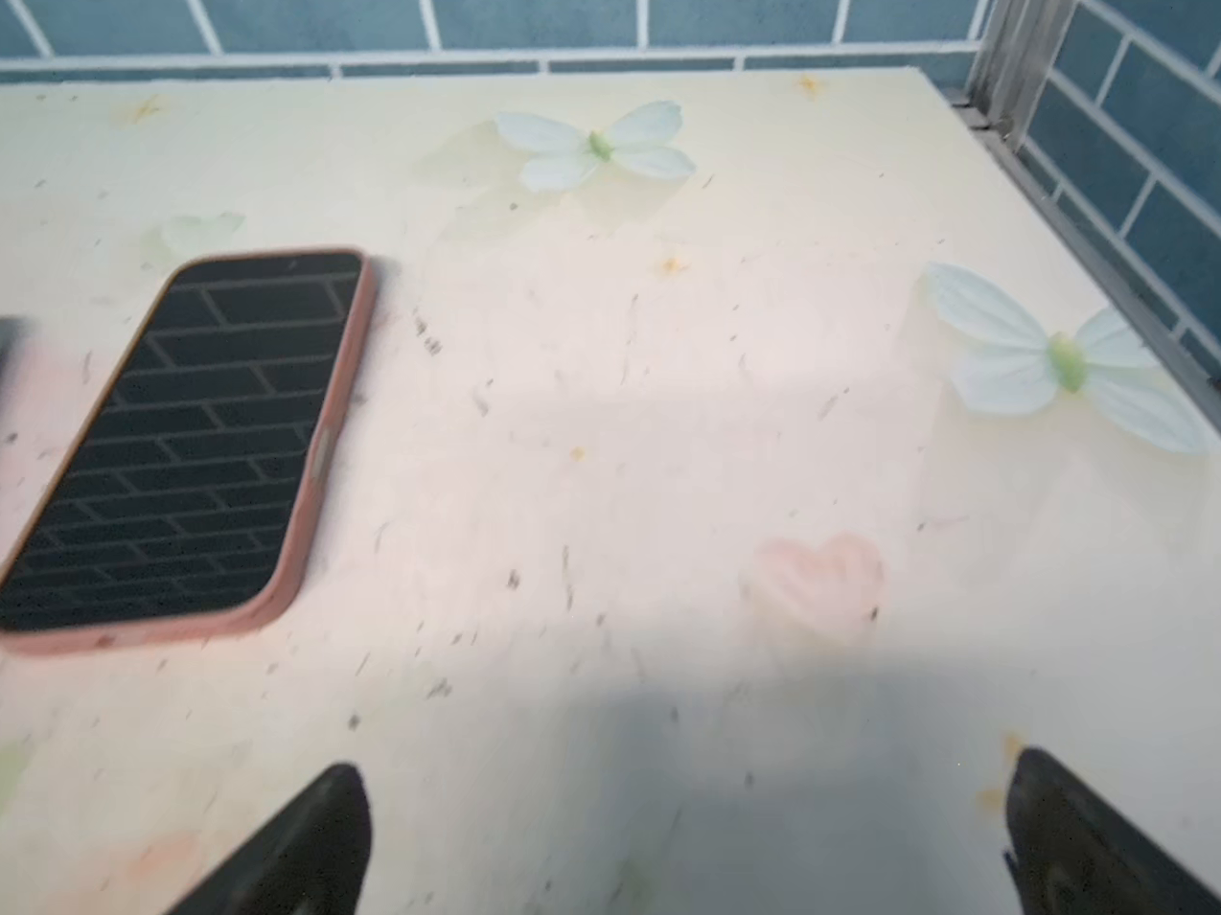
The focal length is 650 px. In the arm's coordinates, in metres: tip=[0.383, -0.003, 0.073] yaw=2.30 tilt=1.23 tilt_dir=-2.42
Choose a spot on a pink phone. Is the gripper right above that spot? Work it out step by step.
Pink phone: pixel (190, 446)
Going straight down, the gripper lands at: (665, 887)
Error right in the picture ~ -0.148 m
Error up in the picture ~ 0.106 m
Picture right, in the arm's axes = (cos(yaw), sin(yaw)) = (cos(2.30), sin(2.30)) = (-0.666, 0.746)
Picture up, in the arm's axes = (-sin(yaw), cos(yaw)) = (-0.746, -0.666)
Move = error right * picture right + error up * picture up = -0.148 * (-0.666, 0.746) + 0.106 * (-0.746, -0.666) = (0.019, -0.181) m
Target = tip + move = (0.383, -0.003) + (0.019, -0.181) = (0.402, -0.184) m
Distance to move = sqrt(0.019**2 + (-0.181)**2) = 0.182 m
Lined up (within 0.02 m)? 0.182 >= 0.02, so no
